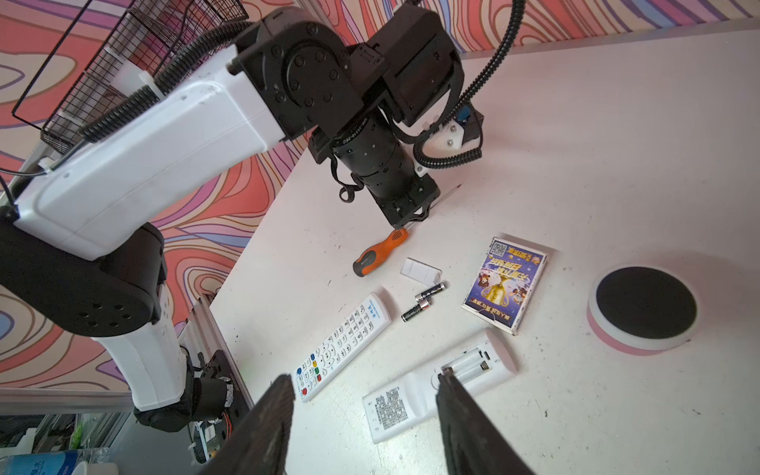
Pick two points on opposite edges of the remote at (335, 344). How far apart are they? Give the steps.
Real size ≈ 4.9 cm
Edge pixels: (327, 336), (350, 360)
Size in the image = √((350 − 327)² + (360 − 336)²) = 33 px
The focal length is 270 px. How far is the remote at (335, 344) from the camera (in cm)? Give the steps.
Distance from the camera = focal length × real size / size in the image = 270 × 4.9 / 33 = 40.1 cm
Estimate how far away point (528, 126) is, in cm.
37.7
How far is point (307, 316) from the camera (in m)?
0.471
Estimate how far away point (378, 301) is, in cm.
37.6
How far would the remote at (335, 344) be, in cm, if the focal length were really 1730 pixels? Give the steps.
Distance from the camera = focal length × real size / size in the image = 1730 × 4.9 / 33 = 256.9 cm
